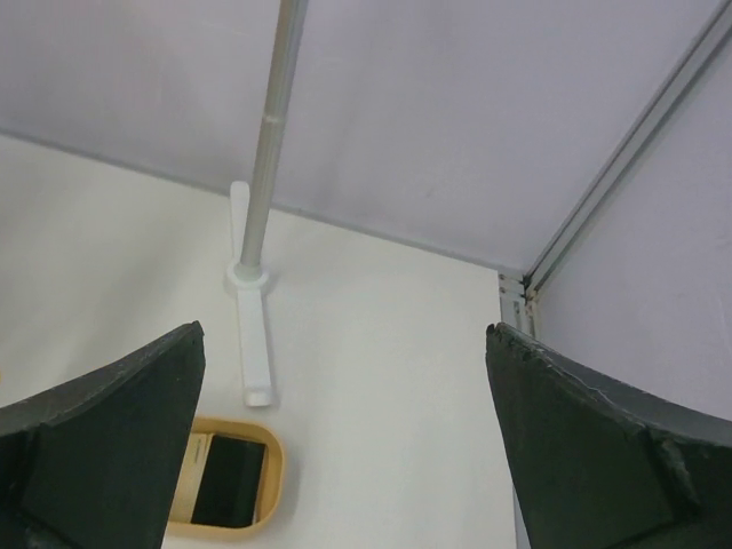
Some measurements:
Which is the more distant of the spot at (373,31) and the spot at (205,205)? Return JSON.

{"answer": "spot at (205,205)"}

Is the spot at (439,485) at less than 80 cm from the camera? Return JSON.

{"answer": true}

what's the real distance the spot at (682,429) to the spot at (439,485)
I need it in centimetres. Roughly is fine. Return JSON.

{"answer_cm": 50}

Checking: how far is the spot at (427,182) from my camera right now in centimetres? Roughly is fine. Return JSON.

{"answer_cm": 73}

how far away is the spot at (682,429) from the camera in this shot
I need it in centimetres. Roughly is fine. Return JSON.

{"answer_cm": 7}

Quick one: depth of the spot at (357,241) in centimetres? Roughly is fine. Return JSON.

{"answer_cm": 75}

From this vantage point, how far off is the spot at (216,219) in centimetres? Roughly is fine. Return JSON.

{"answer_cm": 71}

